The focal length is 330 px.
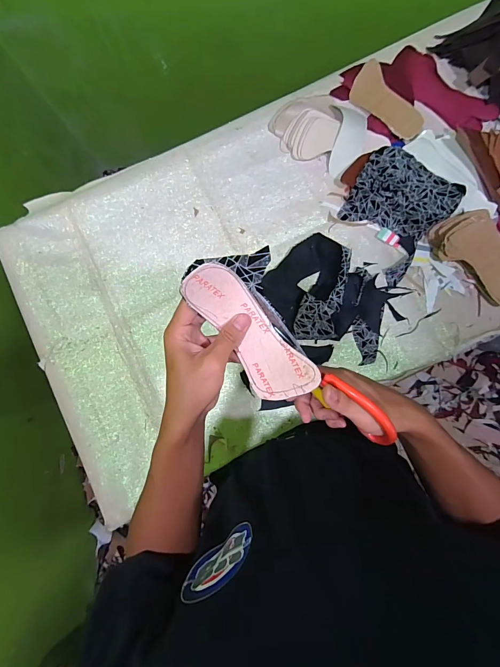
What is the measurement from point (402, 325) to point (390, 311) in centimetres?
3.3

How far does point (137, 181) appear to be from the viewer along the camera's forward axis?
0.650 meters

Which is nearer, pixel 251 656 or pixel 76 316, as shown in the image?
pixel 251 656

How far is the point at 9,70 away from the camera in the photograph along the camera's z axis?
85.4 cm

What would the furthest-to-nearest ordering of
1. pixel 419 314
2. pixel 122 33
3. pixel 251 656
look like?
pixel 122 33, pixel 419 314, pixel 251 656

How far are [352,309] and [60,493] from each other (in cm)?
106.1

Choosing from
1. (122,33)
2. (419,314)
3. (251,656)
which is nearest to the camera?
(251,656)

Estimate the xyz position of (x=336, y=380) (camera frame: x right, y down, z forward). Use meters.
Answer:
(0.084, 0.046, 0.317)

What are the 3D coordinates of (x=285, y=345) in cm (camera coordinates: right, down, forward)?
(3.4, 1.2, 31.8)

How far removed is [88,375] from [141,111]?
930 mm

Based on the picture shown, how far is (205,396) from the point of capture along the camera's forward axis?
306 millimetres

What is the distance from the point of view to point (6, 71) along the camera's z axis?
849 mm

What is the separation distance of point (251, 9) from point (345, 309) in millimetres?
779

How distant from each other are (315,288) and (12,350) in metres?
0.830

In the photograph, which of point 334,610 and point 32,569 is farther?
point 32,569

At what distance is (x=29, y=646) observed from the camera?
87.0cm

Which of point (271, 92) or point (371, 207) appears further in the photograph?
point (271, 92)

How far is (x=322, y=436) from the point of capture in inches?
20.15

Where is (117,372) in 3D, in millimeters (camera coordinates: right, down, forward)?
(-252, 74, 625)

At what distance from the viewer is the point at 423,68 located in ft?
2.140

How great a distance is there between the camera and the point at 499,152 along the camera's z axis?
1.939 feet

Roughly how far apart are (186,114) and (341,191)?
731mm

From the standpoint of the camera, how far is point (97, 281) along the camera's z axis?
0.637m
